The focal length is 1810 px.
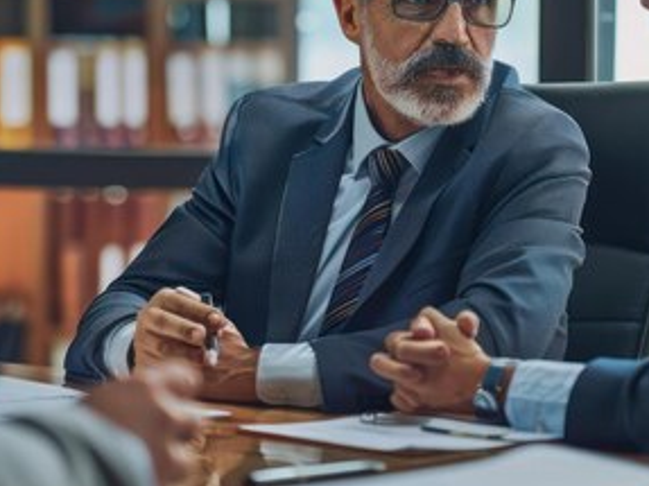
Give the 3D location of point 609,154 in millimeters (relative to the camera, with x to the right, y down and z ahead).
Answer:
(428, -133, 2735)

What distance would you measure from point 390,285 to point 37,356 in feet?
11.3

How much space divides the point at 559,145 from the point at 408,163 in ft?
0.77

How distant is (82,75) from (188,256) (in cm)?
266

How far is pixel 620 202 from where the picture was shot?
2713mm

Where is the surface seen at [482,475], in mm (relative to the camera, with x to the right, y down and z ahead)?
(138, 203, 1595)

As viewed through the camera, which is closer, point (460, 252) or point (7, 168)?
point (460, 252)

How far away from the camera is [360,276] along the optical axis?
267cm

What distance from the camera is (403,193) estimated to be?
2732 mm

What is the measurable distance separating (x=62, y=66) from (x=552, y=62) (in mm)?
1942

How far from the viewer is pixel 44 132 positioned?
5.26m

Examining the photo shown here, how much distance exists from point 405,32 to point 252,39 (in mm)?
2888

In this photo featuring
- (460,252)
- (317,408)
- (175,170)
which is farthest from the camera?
(175,170)

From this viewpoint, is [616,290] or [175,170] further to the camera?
[175,170]

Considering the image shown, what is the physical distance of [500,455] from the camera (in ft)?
5.74

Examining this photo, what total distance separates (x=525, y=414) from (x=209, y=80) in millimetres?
3717

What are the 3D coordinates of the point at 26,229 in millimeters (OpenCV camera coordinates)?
(-978, -44, 5899)

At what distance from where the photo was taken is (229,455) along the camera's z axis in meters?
1.82

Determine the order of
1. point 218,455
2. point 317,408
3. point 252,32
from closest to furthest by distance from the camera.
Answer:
point 218,455 → point 317,408 → point 252,32

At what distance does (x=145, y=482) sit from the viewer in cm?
118

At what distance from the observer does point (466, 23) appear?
285 cm

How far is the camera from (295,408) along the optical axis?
2.23 metres

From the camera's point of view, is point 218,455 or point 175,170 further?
point 175,170
